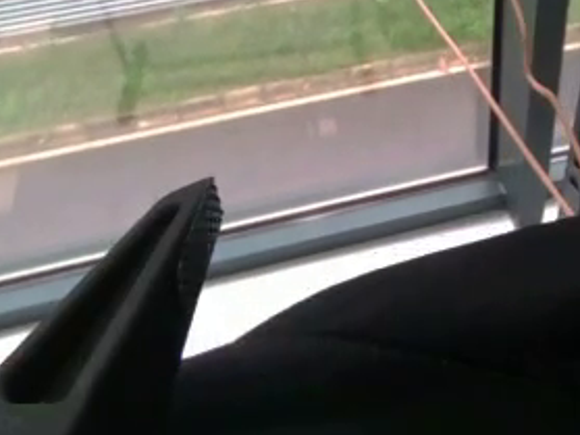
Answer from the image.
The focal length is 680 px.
From where this photo was taken, how far away is the point at 80,103? Roughly is fine. 1.4 m
distance from camera to the point at 298,30? Roughly is fine. 1.3 m
Give the depth of the point at 107,40 relative to the camera. Roughly is fine. 1.3 m
Depth check: which is nearer the camera, the point at 36,229 or the point at 173,13? the point at 173,13
Could you estimate how far the point at 115,48 is from the camera? Roughly is fine. 1.3 m
Depth estimate for the point at 9,175, please. Roughly is fine. 1.4 m
